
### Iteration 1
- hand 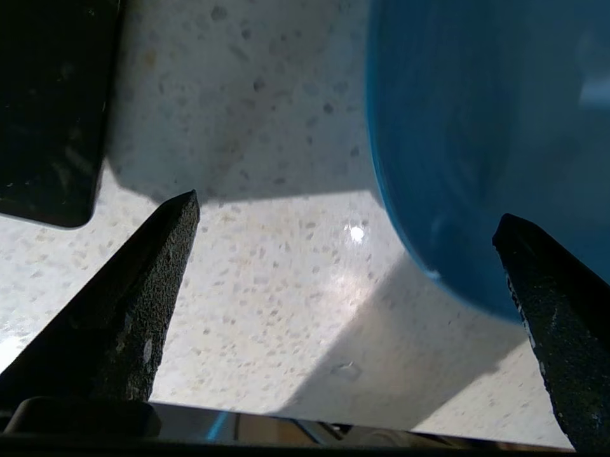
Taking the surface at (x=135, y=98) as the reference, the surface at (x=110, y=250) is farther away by 2.8 cm.
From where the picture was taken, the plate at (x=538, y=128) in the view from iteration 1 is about 12.5 cm away.

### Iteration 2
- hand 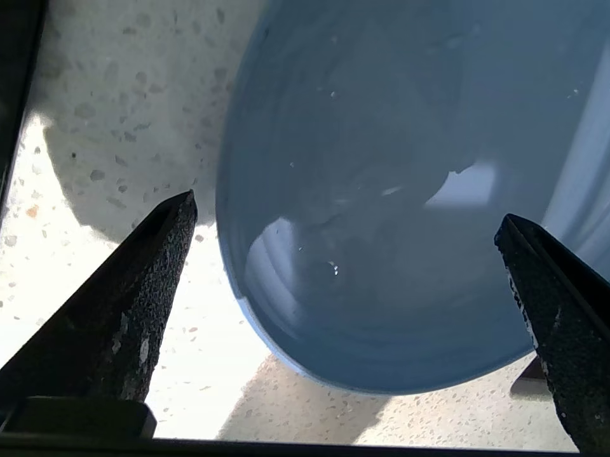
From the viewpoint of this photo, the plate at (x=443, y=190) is 15.2 cm away.

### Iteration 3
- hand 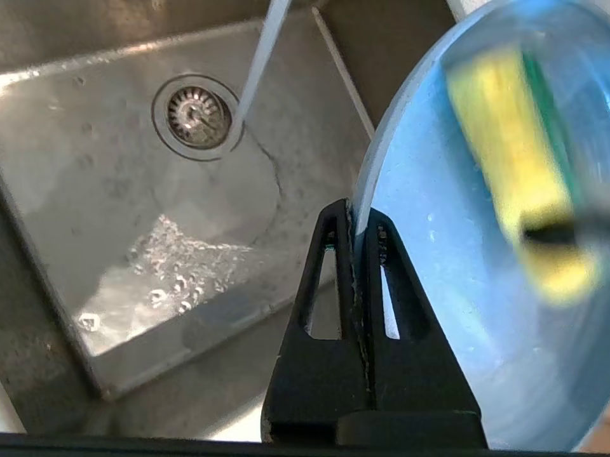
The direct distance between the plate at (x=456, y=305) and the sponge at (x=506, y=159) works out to 6.8 cm.

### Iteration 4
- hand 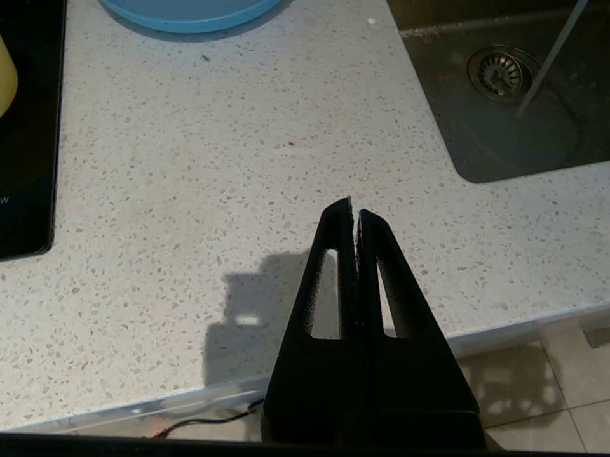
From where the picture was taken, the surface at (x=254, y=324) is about 26.1 cm away.
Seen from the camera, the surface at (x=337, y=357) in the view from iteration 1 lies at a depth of 19.0 cm.
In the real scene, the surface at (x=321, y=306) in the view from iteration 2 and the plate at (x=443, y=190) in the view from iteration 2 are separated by 6.2 cm, point to point.
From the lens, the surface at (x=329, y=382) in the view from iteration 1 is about 20.1 cm away.
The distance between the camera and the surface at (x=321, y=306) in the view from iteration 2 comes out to 15.2 cm.
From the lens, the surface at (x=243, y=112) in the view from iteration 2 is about 11.4 cm away.
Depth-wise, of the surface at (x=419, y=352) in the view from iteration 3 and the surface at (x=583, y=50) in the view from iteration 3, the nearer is the surface at (x=419, y=352) in the view from iteration 3.
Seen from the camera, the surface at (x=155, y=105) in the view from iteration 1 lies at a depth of 10.8 cm.
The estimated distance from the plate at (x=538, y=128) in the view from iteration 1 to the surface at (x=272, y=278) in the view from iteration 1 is 10.1 cm.
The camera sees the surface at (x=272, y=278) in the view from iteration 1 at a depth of 15.2 cm.
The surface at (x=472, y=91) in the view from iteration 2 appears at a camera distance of 13.7 cm.
